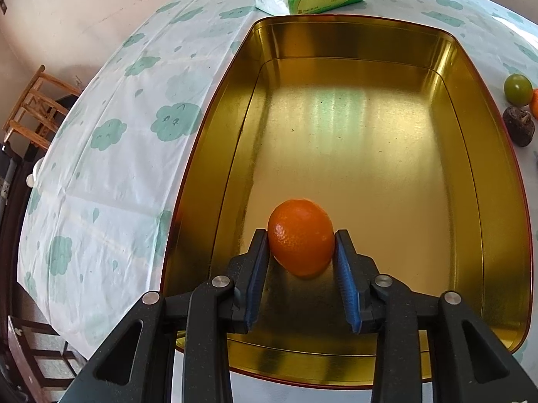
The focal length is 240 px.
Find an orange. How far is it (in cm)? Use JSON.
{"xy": [301, 234], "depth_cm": 10.6}
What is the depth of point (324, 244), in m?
0.107
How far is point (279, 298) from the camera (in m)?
0.122
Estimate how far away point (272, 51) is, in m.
0.195
